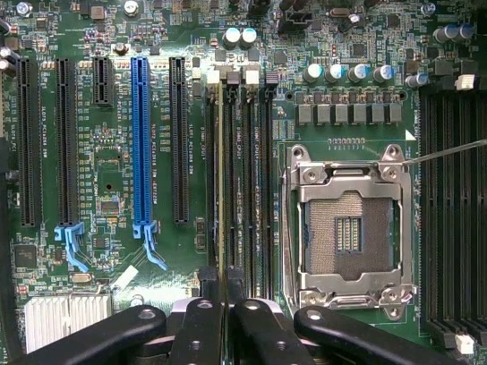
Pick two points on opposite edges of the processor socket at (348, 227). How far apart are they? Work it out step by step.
Physical span ≈ 8.3 cm
Opposite edges: (348, 162), (348, 308)
Span in the image = 308 − 162 = 146 px
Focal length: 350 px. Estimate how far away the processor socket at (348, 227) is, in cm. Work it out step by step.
Distance from the camera = focal length × physical span / span in the image = 350 × 8.3 / 146 = 19.9 cm
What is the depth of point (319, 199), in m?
0.198
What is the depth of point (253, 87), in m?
0.182
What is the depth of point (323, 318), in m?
0.098
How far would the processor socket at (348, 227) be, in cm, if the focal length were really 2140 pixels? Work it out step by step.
Distance from the camera = focal length × physical span / span in the image = 2140 × 8.3 / 146 = 121.7 cm
